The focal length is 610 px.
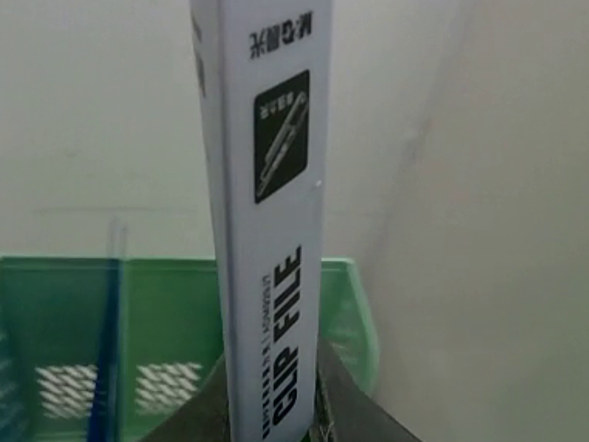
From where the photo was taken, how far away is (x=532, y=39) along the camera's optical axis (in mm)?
437

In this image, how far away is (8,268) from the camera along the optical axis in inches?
15.04

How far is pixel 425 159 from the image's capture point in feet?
1.942

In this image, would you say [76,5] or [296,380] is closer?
[296,380]

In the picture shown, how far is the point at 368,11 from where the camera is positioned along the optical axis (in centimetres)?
49.5

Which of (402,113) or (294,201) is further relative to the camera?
(402,113)

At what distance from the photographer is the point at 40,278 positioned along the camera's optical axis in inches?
15.58

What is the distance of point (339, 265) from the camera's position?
17.54 inches

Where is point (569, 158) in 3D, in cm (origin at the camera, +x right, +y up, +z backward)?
(17.8, 4.0, -40.0)

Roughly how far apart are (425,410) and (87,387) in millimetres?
321

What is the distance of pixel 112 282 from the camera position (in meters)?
0.408

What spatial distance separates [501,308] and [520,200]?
8.6 centimetres

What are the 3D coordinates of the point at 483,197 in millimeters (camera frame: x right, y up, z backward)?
(152, 19, -498)

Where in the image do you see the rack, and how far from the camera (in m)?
(164,331), 0.455 m

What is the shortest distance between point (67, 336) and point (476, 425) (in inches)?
13.36

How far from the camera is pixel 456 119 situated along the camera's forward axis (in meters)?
0.536

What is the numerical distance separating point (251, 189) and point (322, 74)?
15 mm

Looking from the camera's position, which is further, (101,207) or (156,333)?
(101,207)
